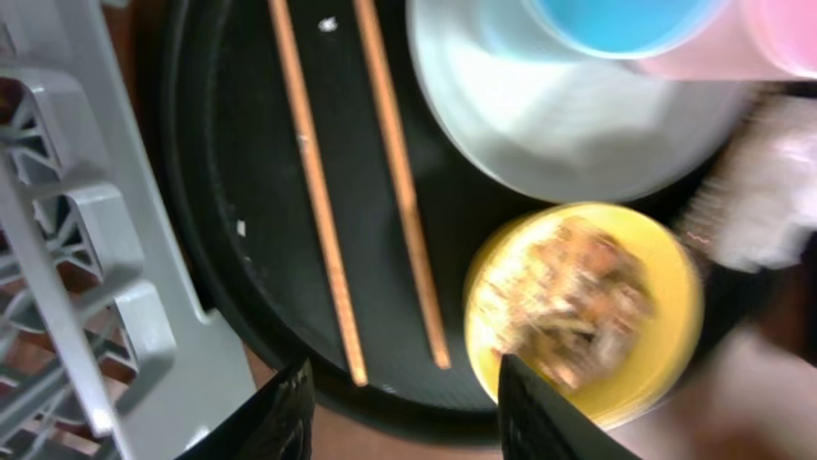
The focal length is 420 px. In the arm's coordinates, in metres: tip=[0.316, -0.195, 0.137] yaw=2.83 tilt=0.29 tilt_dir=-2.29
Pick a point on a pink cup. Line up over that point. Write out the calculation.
Pink cup: at (756, 45)
Going straight down, the gripper lands at: (377, 243)
Gap right in the image: about 0.132 m
Gap up in the image: about 0.091 m
Image right, in the arm's axes = (cos(yaw), sin(yaw)) = (cos(2.83), sin(2.83)) = (-0.952, 0.307)
Image up, in the arm's axes = (-sin(yaw), cos(yaw)) = (-0.307, -0.952)
Move = gap right * image right + gap up * image up = 0.132 * (-0.952, 0.307) + 0.091 * (-0.307, -0.952) = (-0.154, -0.046) m
New position = tip + move = (0.316, -0.195) + (-0.154, -0.046) = (0.162, -0.241) m
Distance to move = sqrt((-0.154)^2 + (-0.046)^2) = 0.161 m
Lined up before the move (within 0.02 m)? 0.161 >= 0.02, so no
